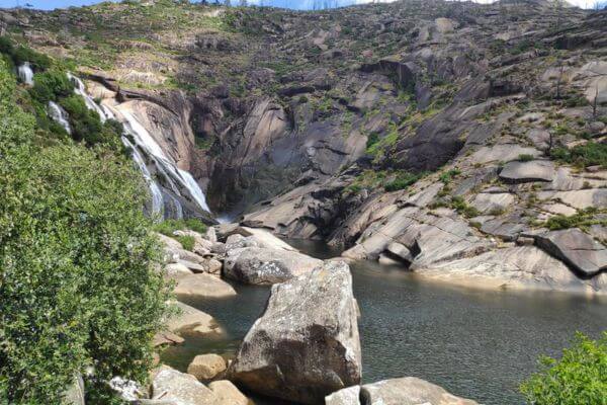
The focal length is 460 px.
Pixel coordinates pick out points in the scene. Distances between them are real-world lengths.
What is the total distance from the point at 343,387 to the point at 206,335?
10.8 meters

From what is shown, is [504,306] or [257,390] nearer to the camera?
[257,390]

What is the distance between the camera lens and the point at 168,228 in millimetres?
49000

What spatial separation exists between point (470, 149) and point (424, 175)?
26.3 feet

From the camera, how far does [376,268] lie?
5372 cm

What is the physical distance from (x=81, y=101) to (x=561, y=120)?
69130 millimetres

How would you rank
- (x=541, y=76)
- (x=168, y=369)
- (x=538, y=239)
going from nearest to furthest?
(x=168, y=369) → (x=538, y=239) → (x=541, y=76)

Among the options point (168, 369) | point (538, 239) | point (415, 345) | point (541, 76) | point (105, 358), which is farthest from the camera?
point (541, 76)

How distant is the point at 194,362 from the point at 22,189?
13.6 metres

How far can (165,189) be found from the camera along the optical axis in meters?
69.4

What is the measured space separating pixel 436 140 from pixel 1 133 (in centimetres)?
7384

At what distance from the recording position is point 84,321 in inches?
407

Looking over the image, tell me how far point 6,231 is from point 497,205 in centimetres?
5621

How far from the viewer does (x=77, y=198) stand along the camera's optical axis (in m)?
15.0

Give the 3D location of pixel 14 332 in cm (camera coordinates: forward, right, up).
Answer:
(895, -560, -252)

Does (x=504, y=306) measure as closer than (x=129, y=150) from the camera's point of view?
Yes

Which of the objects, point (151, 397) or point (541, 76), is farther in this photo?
point (541, 76)

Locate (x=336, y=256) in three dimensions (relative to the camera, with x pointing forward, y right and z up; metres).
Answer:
(62.91, 4.48, -7.38)

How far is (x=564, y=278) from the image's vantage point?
148 ft

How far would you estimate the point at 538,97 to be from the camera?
2960 inches

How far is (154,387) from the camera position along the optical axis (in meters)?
17.5

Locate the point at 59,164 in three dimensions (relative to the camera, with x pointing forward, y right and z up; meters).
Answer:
(16.03, -8.49, 1.32)

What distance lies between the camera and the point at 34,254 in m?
9.45
